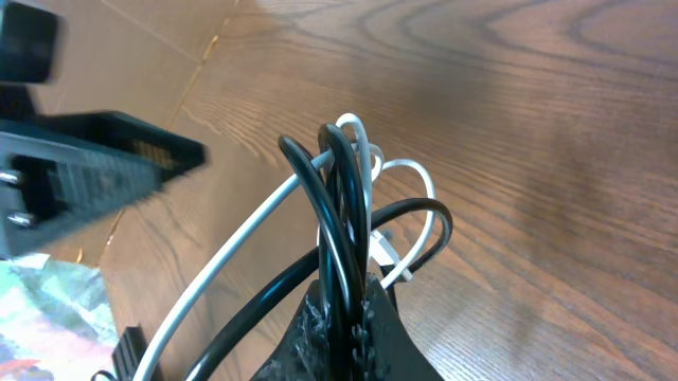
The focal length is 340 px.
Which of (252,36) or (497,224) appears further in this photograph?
(252,36)

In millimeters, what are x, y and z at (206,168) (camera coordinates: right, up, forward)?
(-253, 39, 669)

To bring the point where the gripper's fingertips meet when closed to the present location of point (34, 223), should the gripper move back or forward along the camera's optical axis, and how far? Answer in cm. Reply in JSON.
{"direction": "forward", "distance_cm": 6.9}

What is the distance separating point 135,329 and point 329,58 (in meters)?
0.595

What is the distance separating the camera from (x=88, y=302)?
0.831 meters

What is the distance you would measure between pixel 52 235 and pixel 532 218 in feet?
1.048

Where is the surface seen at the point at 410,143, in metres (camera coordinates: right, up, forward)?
(0.082, 0.050, 0.377)

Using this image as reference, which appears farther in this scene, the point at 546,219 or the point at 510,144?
the point at 510,144

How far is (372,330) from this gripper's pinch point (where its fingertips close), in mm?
25

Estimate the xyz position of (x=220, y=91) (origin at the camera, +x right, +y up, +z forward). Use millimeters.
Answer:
(-250, 212, 746)

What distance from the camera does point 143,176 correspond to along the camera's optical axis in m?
0.178

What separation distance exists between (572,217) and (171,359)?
0.570 metres

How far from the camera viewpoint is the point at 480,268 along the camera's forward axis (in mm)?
288

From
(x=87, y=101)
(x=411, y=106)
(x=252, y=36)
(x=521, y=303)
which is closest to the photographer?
(x=521, y=303)

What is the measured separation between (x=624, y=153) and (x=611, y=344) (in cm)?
13.4

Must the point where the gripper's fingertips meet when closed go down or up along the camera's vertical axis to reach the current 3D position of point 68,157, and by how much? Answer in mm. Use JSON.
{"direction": "up", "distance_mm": 51}

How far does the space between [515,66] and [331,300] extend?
1.099 ft

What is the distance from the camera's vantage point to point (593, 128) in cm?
26.8

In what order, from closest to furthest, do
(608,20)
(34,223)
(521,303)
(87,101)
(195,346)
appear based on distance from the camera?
(34,223), (521,303), (608,20), (195,346), (87,101)

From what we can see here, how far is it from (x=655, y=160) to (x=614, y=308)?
0.107m

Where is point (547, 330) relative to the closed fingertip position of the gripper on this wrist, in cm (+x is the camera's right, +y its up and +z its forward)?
(15.2, -6.7, 15.0)

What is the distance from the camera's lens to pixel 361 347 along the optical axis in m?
0.076

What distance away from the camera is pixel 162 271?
2.110ft

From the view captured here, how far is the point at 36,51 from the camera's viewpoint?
0.182 meters

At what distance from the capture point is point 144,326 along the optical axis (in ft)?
2.027

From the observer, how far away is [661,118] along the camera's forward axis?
0.799ft

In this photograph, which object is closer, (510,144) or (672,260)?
(672,260)
